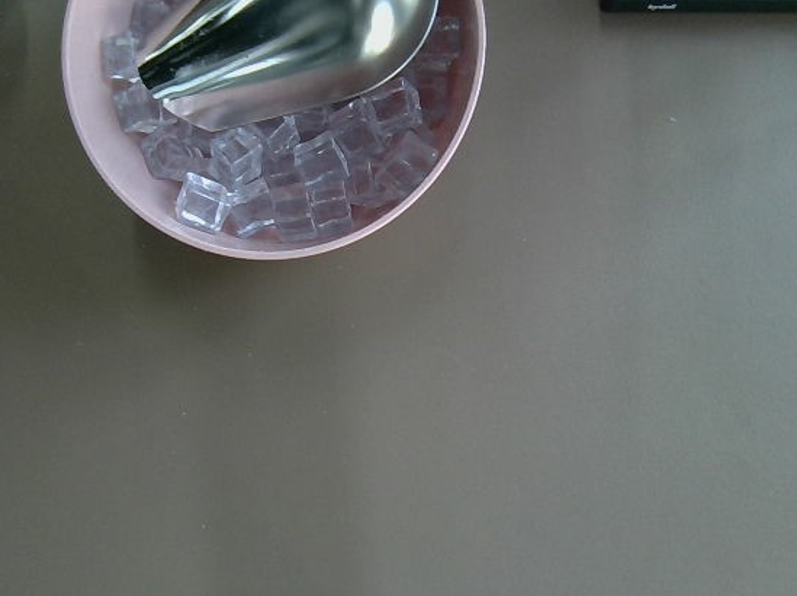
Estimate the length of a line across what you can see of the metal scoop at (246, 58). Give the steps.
Physical span: about 13.8 cm
Opposite edges: (141, 58), (410, 58)
Span in pixels = 410 - 141 = 269 px
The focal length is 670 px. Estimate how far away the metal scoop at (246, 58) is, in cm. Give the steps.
Depth = focal length * physical span / span in pixels = 670 * 13.8 / 269 = 34.4 cm
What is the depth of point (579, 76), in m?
0.405
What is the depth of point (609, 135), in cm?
40.4
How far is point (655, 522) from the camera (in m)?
0.400
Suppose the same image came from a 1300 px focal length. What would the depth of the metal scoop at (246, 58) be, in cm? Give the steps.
Depth = focal length * physical span / span in pixels = 1300 * 13.8 / 269 = 66.7 cm
